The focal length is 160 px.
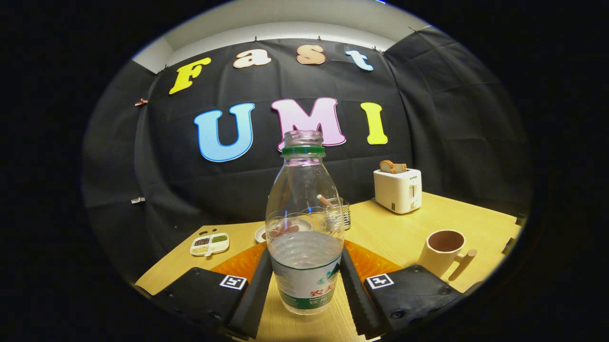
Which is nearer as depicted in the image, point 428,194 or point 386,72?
point 428,194

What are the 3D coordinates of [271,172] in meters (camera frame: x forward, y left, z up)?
(0.688, 0.167, 0.026)

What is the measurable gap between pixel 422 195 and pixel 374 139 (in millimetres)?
443

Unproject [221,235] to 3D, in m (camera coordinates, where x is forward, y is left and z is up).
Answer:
(0.488, 0.331, -0.257)

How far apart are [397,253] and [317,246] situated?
314 millimetres

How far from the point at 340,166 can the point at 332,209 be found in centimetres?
67.8

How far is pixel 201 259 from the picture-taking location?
0.333 metres

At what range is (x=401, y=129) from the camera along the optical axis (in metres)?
0.876

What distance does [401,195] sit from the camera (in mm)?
471

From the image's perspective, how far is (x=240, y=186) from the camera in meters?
0.661

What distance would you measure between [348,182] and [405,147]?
53.4 cm

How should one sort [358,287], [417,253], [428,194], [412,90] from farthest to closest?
[412,90]
[428,194]
[417,253]
[358,287]

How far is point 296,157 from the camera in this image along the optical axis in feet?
0.342

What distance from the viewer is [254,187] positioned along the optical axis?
674mm

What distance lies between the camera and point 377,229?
42.7 cm

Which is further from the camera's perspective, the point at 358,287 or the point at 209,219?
the point at 209,219

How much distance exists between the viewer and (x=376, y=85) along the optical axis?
81.7cm

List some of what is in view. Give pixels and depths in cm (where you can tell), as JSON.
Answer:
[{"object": "orange coaster", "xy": [371, 261], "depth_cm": 9.3}, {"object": "toaster", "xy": [397, 189], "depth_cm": 47.8}, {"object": "table", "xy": [390, 237], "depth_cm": 36.0}, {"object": "bottle", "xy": [304, 223], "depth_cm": 9.8}, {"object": "small tray", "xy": [210, 243], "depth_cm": 41.8}, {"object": "cup", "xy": [442, 251]}]
